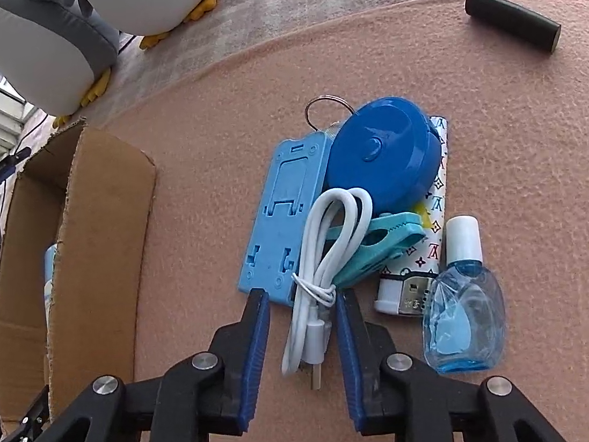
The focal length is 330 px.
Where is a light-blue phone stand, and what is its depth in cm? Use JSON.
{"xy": [284, 211], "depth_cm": 14.5}
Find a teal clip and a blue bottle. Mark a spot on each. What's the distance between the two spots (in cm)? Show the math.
Teal clip: pixel (380, 243), depth ≈ 11.1 cm
Blue bottle: pixel (464, 307), depth ≈ 9.9 cm
Offset across the image ≈ 3.5 cm
Depth offset = 11.1 - 9.9 = 1.2 cm
Straight-line distance = √(offset across the image² + depth offset²) = √(3.5² + 1.2²) = 3.7 cm
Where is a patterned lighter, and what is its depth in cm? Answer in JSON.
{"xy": [418, 254], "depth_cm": 11.5}
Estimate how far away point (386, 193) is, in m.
0.12
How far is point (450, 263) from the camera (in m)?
0.11
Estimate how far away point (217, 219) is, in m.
0.18
